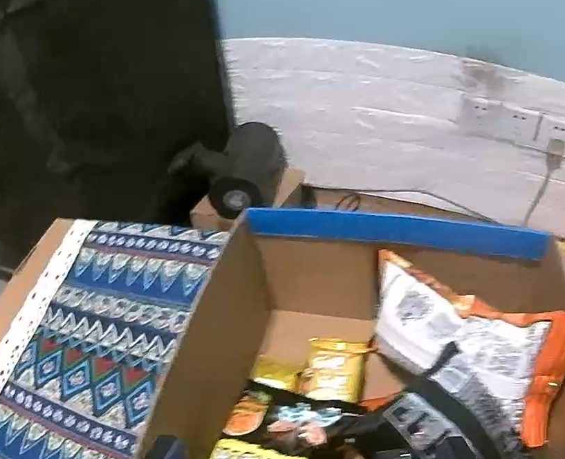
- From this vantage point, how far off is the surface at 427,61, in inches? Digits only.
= 29.9
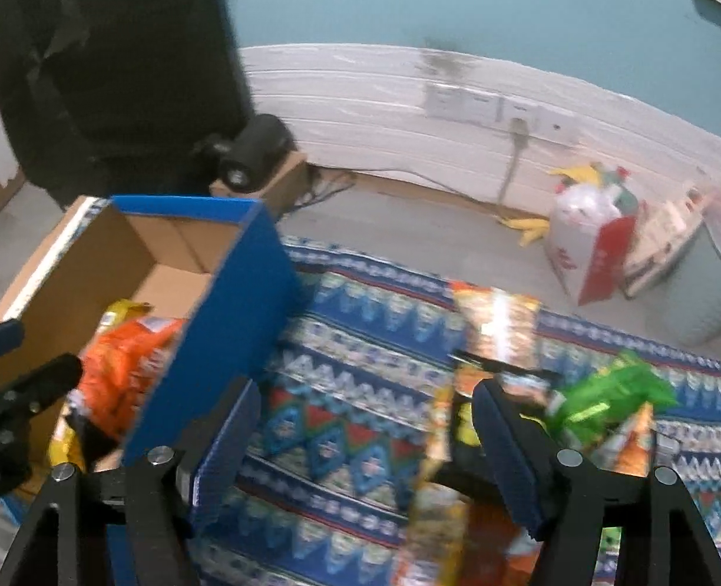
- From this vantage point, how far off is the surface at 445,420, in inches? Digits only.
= 9.6
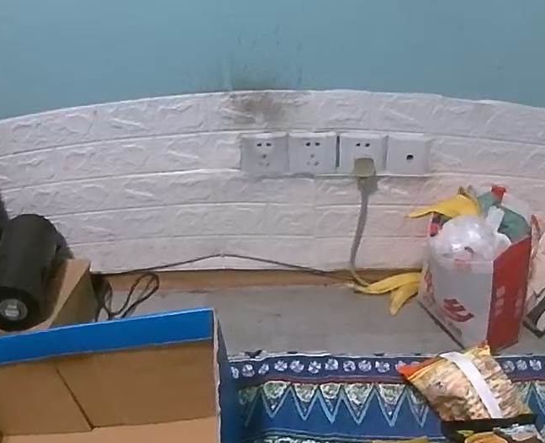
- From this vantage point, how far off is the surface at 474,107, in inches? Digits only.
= 33.4
